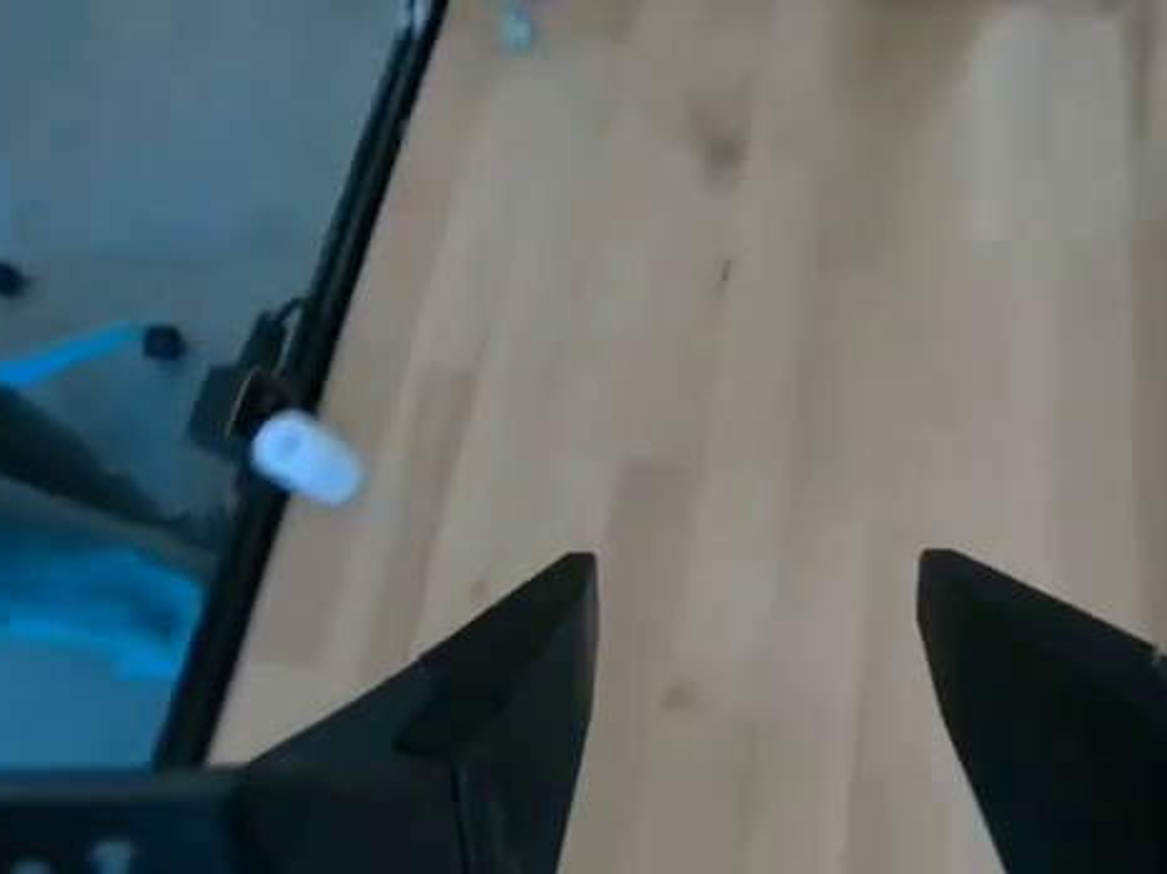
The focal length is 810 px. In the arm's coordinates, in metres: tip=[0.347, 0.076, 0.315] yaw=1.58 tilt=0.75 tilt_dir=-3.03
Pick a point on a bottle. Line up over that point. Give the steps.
Bottle: pixel (301, 462)
Going straight down, the gripper lands at: (771, 722)
Error right in the image: about -0.239 m
Error up in the image: about 0.125 m
Image right, in the arm's axes = (cos(yaw), sin(yaw)) = (cos(1.58), sin(1.58)) = (-0.009, 1.000)
Image up, in the arm's axes = (-sin(yaw), cos(yaw)) = (-1.000, -0.009)
Move = error right * image right + error up * image up = -0.239 * (-0.009, 1.000) + 0.125 * (-1.000, -0.009) = (-0.123, -0.240) m
Goal = tip + move = (0.347, 0.076) + (-0.123, -0.240) = (0.224, -0.164) m
Distance to move = sqrt((-0.123)^2 + (-0.240)^2) = 0.270 m
Lined up before the move (within 0.02 m)? 0.270 >= 0.02, so no
